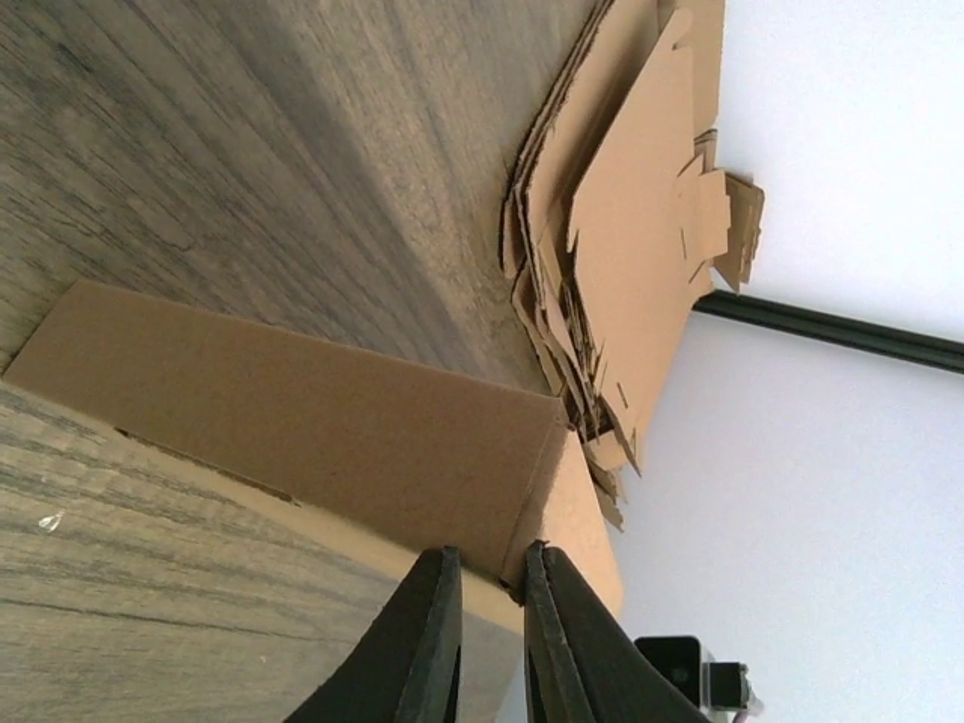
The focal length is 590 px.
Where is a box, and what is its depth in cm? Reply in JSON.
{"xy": [433, 458], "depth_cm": 10.0}
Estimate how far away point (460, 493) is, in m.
0.10
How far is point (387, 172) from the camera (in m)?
0.24
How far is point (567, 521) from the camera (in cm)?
10.7
